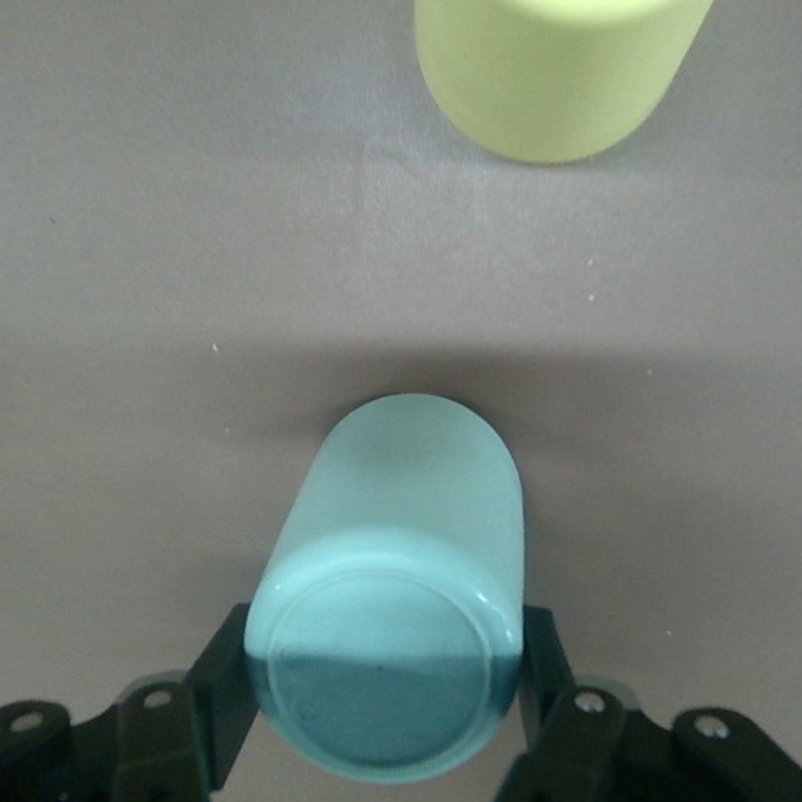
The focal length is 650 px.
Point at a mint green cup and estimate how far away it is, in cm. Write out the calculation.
Pixel: (385, 623)
Endpoints: (259, 585), (521, 592)
Apparent size = √((521 - 259)² + (592 - 585)²) = 262 px
True size ≈ 5.2 cm
Distance = focal length · true size / apparent size = 650 · 5.2 / 262 = 12.9 cm
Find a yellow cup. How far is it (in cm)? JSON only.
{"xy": [548, 82], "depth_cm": 13.4}
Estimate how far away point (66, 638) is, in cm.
22.6
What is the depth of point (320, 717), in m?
0.13
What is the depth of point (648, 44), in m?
0.12
